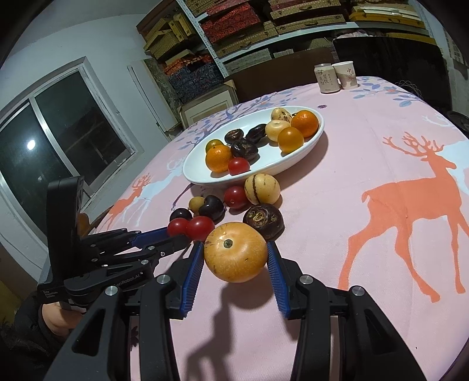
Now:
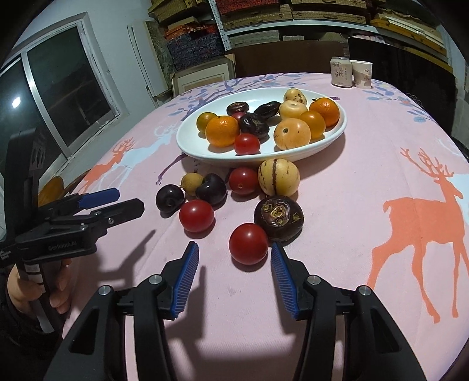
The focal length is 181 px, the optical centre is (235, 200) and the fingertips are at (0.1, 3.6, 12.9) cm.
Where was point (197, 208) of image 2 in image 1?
[200, 222]
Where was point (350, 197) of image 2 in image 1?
[329, 194]
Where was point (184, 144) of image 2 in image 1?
[189, 174]
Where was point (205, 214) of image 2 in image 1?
[207, 227]
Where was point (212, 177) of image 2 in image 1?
[210, 197]
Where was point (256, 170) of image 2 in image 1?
[243, 186]
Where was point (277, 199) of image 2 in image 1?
[259, 206]
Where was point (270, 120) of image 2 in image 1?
[261, 140]
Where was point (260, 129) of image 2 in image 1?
[249, 151]
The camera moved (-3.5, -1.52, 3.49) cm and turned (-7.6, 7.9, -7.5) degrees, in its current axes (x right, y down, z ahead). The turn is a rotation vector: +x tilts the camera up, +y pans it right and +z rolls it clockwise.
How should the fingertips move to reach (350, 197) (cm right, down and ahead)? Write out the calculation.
In image 1: (329, 194)
Lens distortion: too large to triangulate
Depth ≈ 15.0 cm
Right of the camera ≈ 11.1 cm
Down from the camera ≈ -0.3 cm
From the fingertips = (right, down, depth) − fingertips = (11.1, -0.3, 15.0) − (0.1, 3.6, 12.9) = (11.0, -3.9, 2.1) cm
Would the fingertips close on that exact spot? no
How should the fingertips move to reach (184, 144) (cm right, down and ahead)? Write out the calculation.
In image 1: (189, 174)
Lens distortion: too large to triangulate
Depth ≈ 23.2 cm
Right of the camera ≈ -7.0 cm
Down from the camera ≈ -7.7 cm
From the fingertips = (right, down, depth) − fingertips = (-7.0, -7.7, 23.2) − (0.1, 3.6, 12.9) = (-7.1, -11.3, 10.3) cm
Would the fingertips close on that exact spot? no
